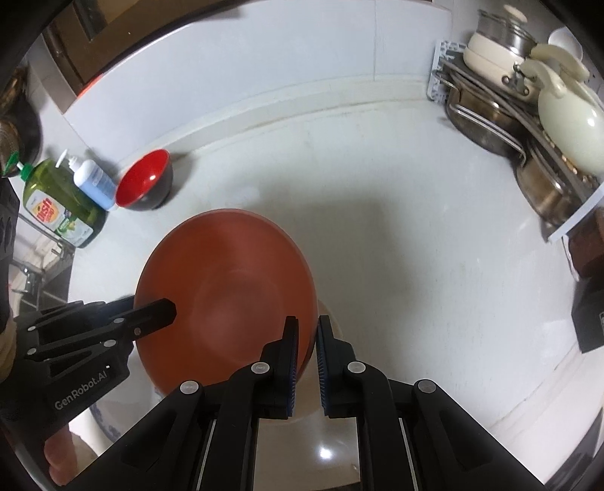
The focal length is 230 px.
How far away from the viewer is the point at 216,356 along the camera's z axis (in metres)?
0.151

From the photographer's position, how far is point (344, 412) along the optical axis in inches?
2.59

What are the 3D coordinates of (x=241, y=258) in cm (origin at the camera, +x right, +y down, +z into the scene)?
(-4.5, -0.1, 15.9)

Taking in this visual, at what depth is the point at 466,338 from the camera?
192mm

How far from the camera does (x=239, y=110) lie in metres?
0.331

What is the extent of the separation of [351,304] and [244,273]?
0.379 feet

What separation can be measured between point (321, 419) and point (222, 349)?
0.119 metres

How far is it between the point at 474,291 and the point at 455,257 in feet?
0.152

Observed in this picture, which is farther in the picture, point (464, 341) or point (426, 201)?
point (426, 201)

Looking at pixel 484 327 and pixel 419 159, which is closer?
pixel 484 327

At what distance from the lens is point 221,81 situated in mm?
274

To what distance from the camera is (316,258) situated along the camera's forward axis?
252 mm

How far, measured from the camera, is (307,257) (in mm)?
254

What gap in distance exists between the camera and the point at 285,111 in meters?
0.353

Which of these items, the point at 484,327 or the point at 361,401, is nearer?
the point at 361,401

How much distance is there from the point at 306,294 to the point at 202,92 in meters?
0.375

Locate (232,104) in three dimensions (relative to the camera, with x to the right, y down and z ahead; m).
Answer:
(-0.126, -0.269, 0.322)
